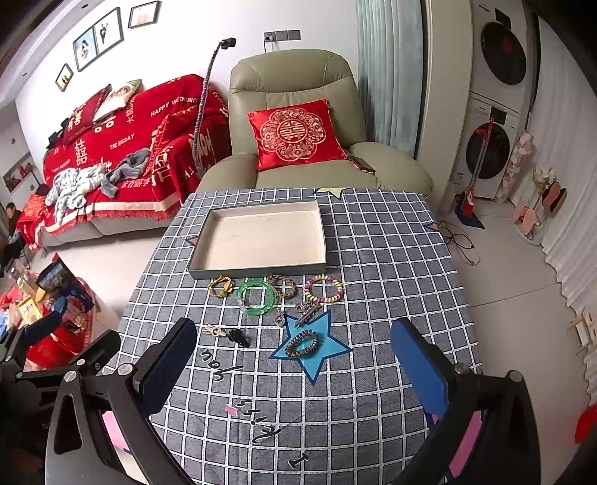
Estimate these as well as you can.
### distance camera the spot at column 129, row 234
Roughly 1456 millimetres

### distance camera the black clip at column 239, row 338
Roughly 367 millimetres

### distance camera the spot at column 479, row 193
Roughly 1414 millimetres

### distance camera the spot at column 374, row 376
Roughly 317 millimetres

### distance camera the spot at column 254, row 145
Roughly 1152 millimetres

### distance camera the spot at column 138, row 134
Roughly 1300 millimetres

